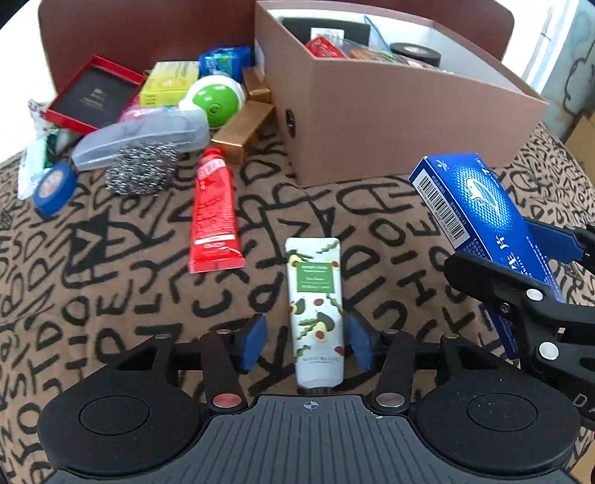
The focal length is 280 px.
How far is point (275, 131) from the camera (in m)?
0.28
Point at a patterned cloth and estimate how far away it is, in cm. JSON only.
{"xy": [112, 298], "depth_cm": 16.1}
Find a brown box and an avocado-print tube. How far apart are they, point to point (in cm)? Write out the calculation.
Brown box: pixel (391, 123), depth ≈ 19.5 cm
Avocado-print tube: pixel (315, 309), depth ≈ 16.2 cm
Offset in the image plane ≈ 14.8 cm
Depth offset = 19.5 - 16.2 = 3.3 cm
Straight-line distance = √(offset in the image plane² + depth offset²) = √(14.8² + 3.3²) = 15.2 cm
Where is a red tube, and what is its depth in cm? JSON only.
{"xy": [214, 212], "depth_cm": 19.7}
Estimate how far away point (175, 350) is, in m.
0.08
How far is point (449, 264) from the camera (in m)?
0.12
